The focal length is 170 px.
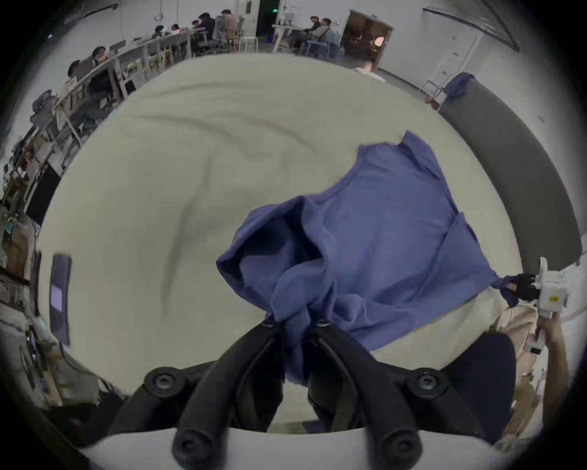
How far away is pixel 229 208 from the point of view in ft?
0.71

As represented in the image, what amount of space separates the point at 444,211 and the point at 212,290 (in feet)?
1.52

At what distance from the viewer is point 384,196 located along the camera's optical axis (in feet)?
0.94

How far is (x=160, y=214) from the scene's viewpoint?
0.639 feet

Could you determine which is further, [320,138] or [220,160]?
[320,138]

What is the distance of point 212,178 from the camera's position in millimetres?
230

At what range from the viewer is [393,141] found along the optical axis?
1.220 feet

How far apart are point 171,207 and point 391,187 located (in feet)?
1.23

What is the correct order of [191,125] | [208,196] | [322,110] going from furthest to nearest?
1. [322,110]
2. [191,125]
3. [208,196]

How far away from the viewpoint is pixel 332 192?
25.9cm

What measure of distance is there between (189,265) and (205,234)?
0.04 metres

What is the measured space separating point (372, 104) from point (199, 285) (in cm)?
72.4

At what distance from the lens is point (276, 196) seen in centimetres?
23.4

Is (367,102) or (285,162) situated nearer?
(285,162)

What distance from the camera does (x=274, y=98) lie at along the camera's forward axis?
35.7cm

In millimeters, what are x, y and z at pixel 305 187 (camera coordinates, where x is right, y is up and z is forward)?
(17, 71, 250)

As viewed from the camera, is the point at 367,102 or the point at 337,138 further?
the point at 367,102

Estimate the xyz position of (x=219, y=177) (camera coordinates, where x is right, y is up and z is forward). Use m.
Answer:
(-0.110, 0.084, 0.232)

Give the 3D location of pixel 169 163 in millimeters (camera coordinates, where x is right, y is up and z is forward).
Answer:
(-210, 121, 229)

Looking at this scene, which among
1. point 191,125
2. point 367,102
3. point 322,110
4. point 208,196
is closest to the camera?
point 208,196

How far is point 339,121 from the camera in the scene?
0.35 metres

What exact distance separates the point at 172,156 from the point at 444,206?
55.4cm

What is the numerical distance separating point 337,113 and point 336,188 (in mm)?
277
